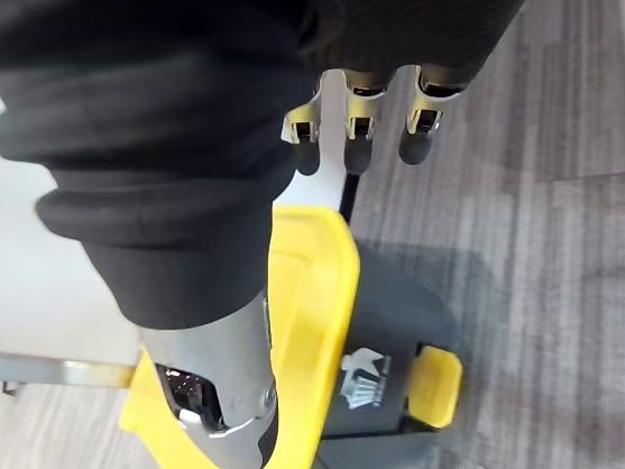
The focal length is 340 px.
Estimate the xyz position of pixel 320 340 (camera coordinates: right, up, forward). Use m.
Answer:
(0.007, -0.089, 0.283)

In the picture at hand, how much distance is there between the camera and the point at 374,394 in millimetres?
423

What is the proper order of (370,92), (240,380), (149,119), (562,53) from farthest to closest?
1. (562,53)
2. (370,92)
3. (240,380)
4. (149,119)

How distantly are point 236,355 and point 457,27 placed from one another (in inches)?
3.35

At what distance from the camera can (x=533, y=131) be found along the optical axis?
2.039 ft

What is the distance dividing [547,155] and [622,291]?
0.249 m

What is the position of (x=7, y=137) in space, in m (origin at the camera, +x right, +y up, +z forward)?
(-0.044, 0.014, 0.047)

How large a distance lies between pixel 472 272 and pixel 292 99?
625 millimetres

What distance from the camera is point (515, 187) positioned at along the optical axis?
61.0 centimetres

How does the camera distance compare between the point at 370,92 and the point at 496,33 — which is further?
the point at 370,92

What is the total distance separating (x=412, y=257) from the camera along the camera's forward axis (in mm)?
694

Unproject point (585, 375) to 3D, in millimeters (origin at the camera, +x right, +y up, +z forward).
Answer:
(374, -193, 466)

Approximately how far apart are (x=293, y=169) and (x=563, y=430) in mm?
592

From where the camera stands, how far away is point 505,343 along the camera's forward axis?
21.15 inches

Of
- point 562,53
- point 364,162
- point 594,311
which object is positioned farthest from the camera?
point 562,53

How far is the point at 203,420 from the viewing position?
0.230 ft

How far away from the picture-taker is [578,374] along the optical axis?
18.57 inches

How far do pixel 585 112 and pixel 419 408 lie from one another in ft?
1.847

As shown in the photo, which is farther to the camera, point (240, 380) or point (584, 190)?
point (584, 190)

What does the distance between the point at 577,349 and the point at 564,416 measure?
0.093 metres

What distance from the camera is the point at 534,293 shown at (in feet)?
1.763

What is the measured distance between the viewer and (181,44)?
1.68 inches

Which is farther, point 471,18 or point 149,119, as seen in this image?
point 471,18
